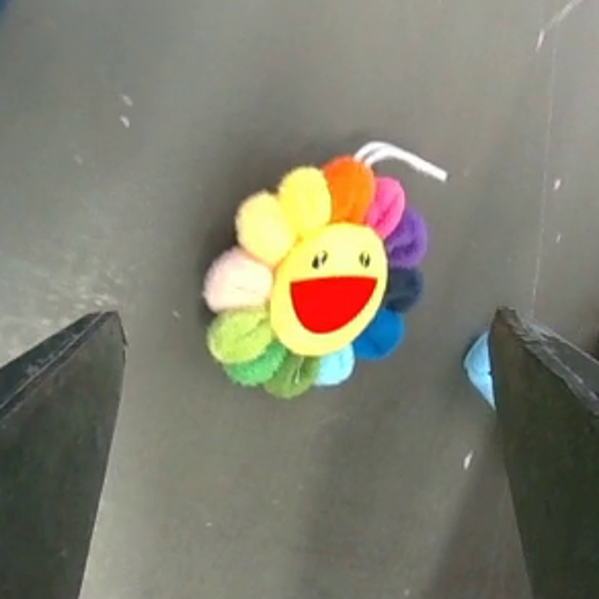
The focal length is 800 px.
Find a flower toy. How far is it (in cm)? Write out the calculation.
Position in the image: (316, 284)
Edges: (268, 390), (373, 145)
Size in the image = √((373 − 268)² + (390 − 145)²) = 267 px
Physical size ≈ 7.9 cm
Depth = focal length × physical size / size in the image = 800 × 7.9 / 267 = 23.7 cm
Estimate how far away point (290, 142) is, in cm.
22.7
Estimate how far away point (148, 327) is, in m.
0.21
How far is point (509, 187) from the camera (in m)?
0.28
